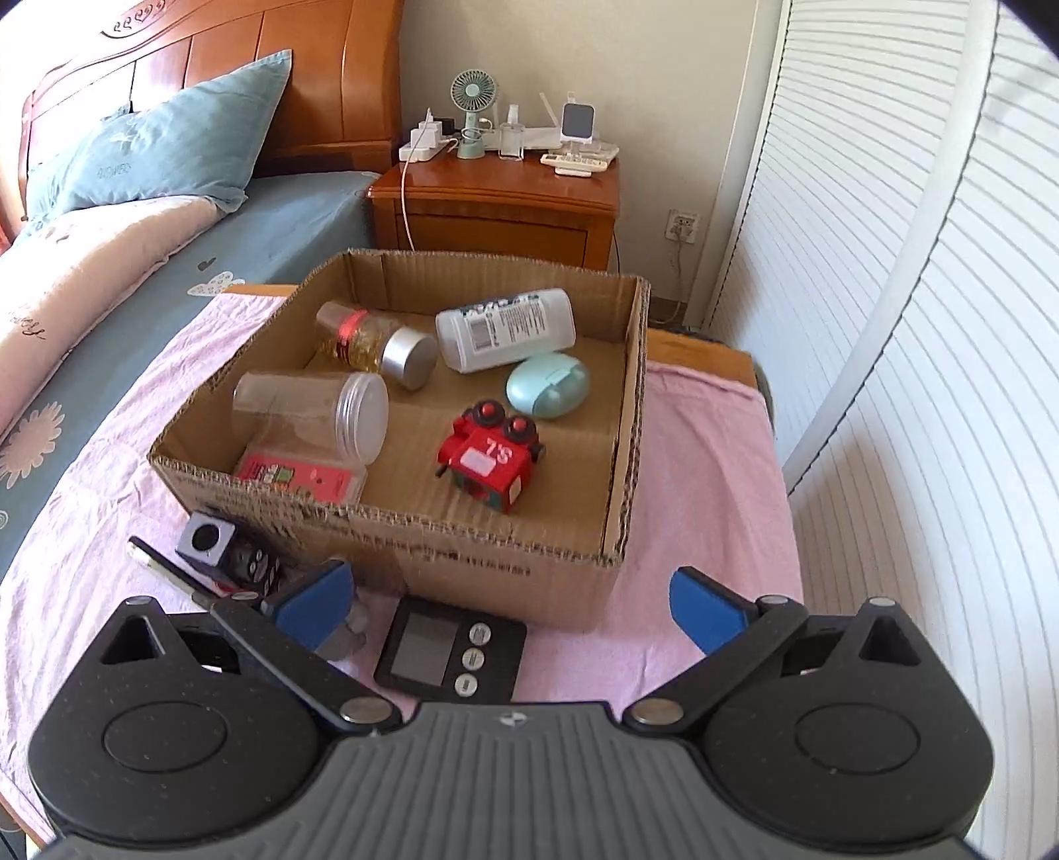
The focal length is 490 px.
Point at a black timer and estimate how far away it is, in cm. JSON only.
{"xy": [449, 651], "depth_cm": 22.9}
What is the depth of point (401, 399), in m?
0.34
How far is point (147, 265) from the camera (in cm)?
64.4
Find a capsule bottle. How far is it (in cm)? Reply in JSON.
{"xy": [370, 341], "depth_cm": 31.4}
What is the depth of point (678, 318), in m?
1.35
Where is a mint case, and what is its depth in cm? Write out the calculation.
Position in the image: (549, 385)
Opposite edges: (506, 386), (590, 386)
Span in pixels = 590 − 506 = 84 px
Real span ≈ 5.5 cm
Depth = focal length × real span / span in pixels = 490 × 5.5 / 84 = 32.1 cm
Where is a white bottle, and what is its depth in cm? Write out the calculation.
Position in the image: (506, 329)
Opposite edges: (439, 346), (573, 316)
Span in pixels = √((573 − 439)² + (346 − 316)²) = 137 px
Real span ≈ 9.4 cm
Depth = focal length × real span / span in pixels = 490 × 9.4 / 137 = 33.6 cm
